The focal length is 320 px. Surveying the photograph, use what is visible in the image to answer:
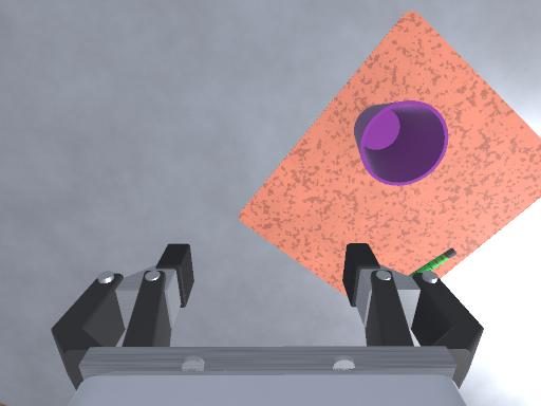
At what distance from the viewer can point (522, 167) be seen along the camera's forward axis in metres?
0.356

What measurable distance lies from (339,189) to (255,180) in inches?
3.94

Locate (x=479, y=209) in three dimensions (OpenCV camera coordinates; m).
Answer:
(0.247, 0.008, 0.377)

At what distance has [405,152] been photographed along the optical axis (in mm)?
319

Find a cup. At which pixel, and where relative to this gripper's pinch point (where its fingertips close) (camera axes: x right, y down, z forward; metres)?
(400, 141), offset (0.138, -0.089, 0.207)

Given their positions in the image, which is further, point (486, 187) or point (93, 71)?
point (486, 187)

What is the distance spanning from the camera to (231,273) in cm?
42.8

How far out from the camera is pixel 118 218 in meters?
0.403

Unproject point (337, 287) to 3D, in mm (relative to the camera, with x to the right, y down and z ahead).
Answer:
(90, 113, 428)

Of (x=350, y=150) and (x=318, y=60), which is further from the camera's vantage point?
(x=350, y=150)

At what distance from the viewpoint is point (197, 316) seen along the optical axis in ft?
1.509

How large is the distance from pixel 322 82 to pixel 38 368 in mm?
610

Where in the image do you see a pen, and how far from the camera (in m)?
(435, 261), 0.398 m

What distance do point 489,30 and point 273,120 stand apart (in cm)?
22.6

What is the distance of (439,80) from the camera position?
325 millimetres

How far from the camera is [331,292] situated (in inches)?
17.06

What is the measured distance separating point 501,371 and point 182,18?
2.075 feet

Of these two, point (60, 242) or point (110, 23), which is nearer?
point (110, 23)

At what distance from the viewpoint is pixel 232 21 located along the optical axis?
314 mm
